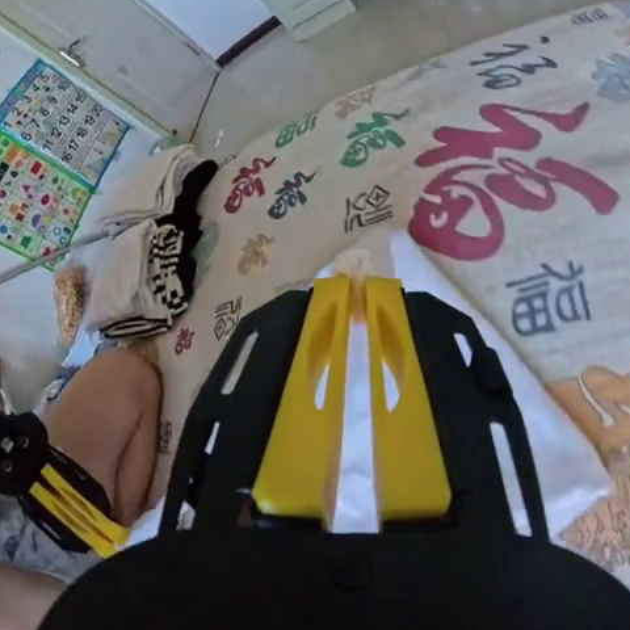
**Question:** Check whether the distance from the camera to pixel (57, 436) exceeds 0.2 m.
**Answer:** Yes

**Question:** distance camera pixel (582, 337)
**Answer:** Approximately 0.228 m

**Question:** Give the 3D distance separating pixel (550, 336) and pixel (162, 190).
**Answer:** Approximately 0.600 m

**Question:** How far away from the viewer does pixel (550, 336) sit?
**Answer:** Approximately 0.244 m

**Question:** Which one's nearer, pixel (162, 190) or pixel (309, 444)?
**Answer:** Pixel (309, 444)

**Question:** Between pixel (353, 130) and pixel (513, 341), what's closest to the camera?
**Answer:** Pixel (513, 341)

